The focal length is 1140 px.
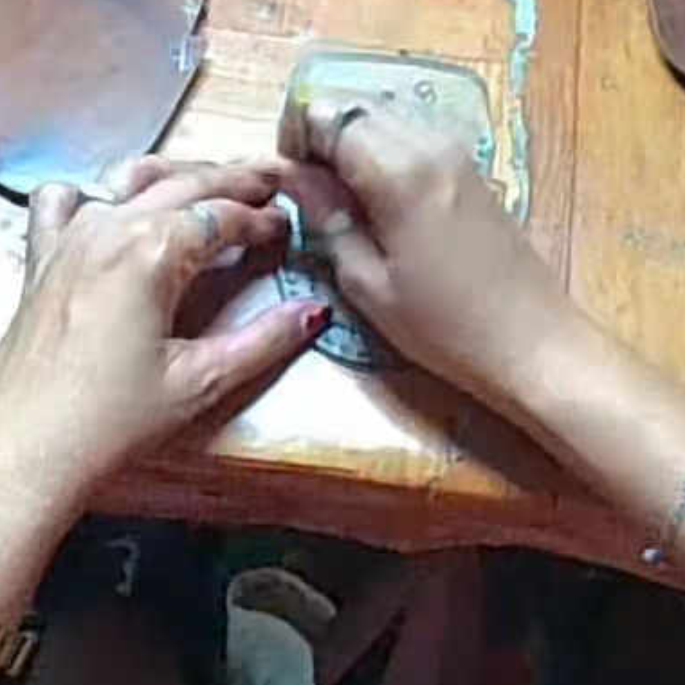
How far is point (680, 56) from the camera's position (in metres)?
0.51

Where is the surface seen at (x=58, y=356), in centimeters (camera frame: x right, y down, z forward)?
(-8.9, 0.4, 36.0)

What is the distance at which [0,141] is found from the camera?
453mm

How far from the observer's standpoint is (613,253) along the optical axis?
45.8 centimetres

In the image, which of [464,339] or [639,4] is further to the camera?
[639,4]

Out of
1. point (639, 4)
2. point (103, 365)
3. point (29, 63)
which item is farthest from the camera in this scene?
point (639, 4)

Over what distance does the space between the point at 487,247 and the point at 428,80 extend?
0.13 m

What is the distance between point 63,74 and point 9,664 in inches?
9.41

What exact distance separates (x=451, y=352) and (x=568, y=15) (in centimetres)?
21.4

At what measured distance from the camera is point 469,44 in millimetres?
509

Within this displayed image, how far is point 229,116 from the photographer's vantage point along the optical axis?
47.4 cm

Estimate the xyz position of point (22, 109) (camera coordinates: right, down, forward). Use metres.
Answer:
(-0.130, -0.095, 0.460)

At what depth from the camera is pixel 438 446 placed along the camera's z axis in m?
0.41

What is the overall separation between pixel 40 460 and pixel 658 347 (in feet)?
0.76

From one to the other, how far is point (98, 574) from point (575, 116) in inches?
20.09

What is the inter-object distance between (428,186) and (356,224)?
0.132 feet

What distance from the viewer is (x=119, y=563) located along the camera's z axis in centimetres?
85.1

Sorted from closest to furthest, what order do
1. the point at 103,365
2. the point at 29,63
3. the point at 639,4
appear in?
1. the point at 103,365
2. the point at 29,63
3. the point at 639,4

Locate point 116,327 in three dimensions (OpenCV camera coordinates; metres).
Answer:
(-0.072, -0.005, 0.362)

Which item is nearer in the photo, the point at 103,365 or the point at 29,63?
the point at 103,365

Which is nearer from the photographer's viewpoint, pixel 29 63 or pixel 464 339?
pixel 464 339

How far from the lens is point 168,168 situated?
0.42 meters

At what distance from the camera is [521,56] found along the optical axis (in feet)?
1.66
